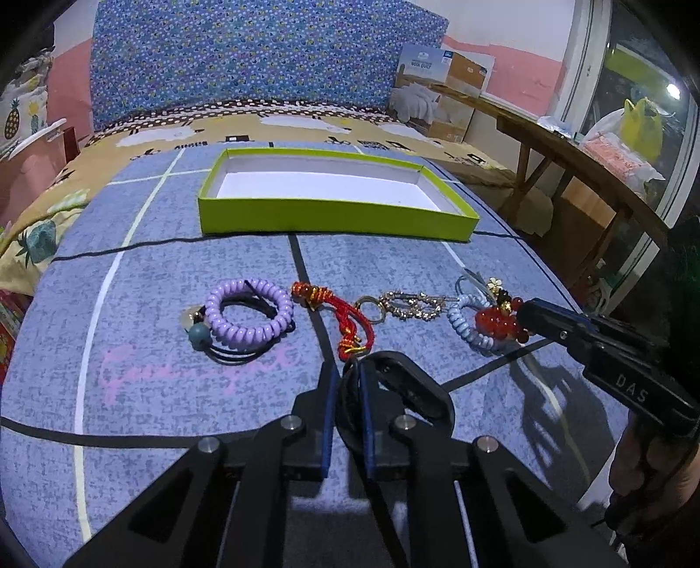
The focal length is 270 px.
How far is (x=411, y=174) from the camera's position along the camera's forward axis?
1.176 ft

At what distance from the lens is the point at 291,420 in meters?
0.074

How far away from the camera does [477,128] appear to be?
3.822 ft

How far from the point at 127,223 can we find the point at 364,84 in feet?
5.039

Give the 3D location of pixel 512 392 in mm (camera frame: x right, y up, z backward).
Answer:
(116, -64, -154)

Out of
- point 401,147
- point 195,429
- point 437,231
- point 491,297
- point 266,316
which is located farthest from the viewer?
point 401,147

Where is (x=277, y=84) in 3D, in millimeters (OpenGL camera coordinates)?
(-352, 1101, -1015)

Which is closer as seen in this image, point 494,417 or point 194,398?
point 194,398

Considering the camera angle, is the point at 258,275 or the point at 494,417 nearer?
the point at 494,417

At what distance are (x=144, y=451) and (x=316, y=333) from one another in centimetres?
12.0

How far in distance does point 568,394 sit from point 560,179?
1.279 meters

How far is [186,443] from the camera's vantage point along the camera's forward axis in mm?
98

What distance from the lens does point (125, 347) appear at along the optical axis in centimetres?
12.0

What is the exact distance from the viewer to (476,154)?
43.81 inches

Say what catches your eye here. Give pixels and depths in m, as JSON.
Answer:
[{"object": "black wristband", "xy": [426, 388], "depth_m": 0.119}]

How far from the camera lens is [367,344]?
0.160 meters

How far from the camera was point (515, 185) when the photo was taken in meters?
0.741

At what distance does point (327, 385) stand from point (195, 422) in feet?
0.237
